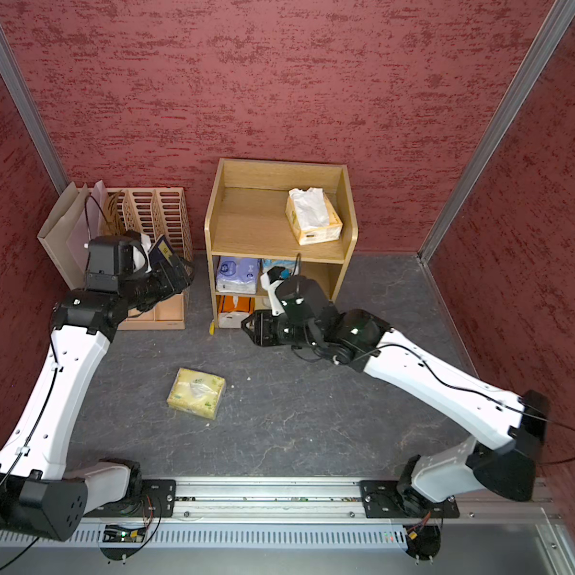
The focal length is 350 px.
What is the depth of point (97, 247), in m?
0.518
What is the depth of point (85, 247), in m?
0.521
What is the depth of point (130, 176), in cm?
103.6
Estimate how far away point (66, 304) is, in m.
0.484
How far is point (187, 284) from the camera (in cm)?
63.2
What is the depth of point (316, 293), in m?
0.526
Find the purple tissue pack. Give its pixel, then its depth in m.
(234, 274), 0.869 m
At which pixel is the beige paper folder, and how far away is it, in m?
(68, 213), 0.899 m
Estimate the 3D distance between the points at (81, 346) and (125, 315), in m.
0.092
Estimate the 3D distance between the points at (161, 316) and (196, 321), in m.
0.107
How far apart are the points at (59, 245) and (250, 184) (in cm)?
50.9
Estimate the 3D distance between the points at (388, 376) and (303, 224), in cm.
38.2
